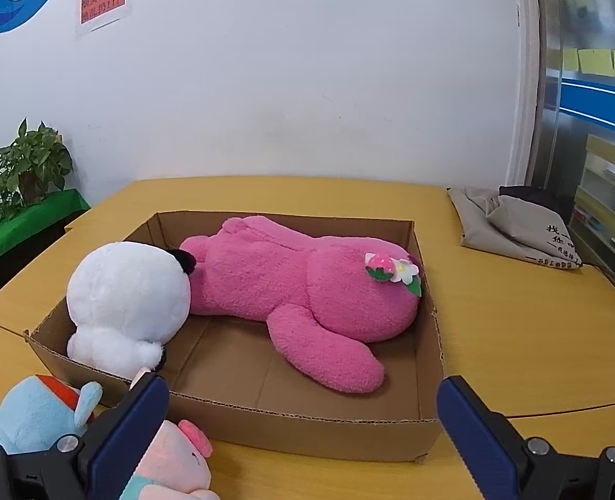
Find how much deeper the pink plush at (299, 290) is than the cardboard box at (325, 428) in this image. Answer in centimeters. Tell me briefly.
The gap is 14.0 cm.
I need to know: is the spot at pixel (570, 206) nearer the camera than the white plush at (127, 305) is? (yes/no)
No.
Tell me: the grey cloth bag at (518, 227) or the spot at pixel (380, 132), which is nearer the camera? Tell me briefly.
Should be the grey cloth bag at (518, 227).
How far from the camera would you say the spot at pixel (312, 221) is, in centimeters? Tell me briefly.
50.8 cm.
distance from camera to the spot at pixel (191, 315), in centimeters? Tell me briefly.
It's about 41.8 cm away.
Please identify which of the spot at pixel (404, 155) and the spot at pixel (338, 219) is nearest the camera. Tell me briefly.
That would be the spot at pixel (338, 219).
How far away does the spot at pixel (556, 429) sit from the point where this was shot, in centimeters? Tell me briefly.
It's 24.1 cm away.
